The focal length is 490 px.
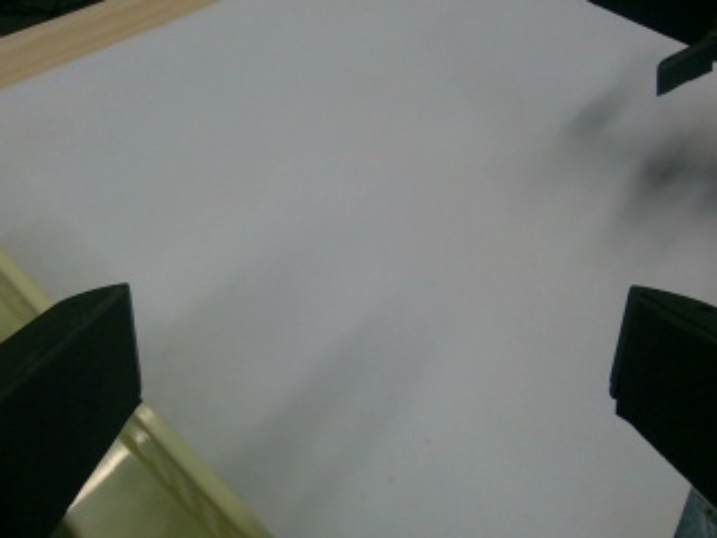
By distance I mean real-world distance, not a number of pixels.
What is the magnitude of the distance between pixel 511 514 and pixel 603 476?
0.191 feet

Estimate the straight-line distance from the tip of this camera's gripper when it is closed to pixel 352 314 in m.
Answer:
0.184

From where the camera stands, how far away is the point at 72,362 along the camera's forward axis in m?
0.067

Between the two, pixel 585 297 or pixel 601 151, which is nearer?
pixel 585 297

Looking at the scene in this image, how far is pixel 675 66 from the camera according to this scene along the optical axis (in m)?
0.353

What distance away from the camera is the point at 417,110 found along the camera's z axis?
417 mm

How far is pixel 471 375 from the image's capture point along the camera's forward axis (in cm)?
28.7

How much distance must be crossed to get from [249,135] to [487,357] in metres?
0.236

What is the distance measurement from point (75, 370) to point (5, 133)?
0.356 m

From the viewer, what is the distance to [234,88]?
0.398 meters

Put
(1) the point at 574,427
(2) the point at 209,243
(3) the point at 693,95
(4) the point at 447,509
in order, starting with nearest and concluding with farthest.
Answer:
1. (4) the point at 447,509
2. (1) the point at 574,427
3. (2) the point at 209,243
4. (3) the point at 693,95

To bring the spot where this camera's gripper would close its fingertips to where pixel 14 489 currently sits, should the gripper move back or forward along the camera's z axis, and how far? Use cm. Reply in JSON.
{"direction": "back", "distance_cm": 5.8}

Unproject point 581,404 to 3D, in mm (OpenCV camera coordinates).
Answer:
(128, 78, 287)

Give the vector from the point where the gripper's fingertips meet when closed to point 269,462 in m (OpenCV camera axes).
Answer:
(-0.048, 0.090, 0.127)

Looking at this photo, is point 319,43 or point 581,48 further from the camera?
point 581,48

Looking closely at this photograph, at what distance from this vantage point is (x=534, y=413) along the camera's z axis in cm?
28.0

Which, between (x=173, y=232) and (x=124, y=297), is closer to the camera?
(x=124, y=297)

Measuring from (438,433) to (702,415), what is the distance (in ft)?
0.662

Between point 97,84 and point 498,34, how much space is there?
38.2cm

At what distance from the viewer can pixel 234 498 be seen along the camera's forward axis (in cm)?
15.0

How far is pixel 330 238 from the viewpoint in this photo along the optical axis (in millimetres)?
327

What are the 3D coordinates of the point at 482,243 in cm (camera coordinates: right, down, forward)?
(8.6, -1.8, 34.6)

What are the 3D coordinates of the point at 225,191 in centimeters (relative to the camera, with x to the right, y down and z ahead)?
(-9.3, -5.4, 33.5)

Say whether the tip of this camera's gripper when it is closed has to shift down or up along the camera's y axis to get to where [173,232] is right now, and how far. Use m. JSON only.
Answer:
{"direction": "up", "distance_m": 0.032}

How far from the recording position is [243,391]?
259mm

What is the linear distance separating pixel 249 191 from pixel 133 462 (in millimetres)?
189

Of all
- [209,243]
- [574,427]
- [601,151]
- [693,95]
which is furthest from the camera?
[693,95]
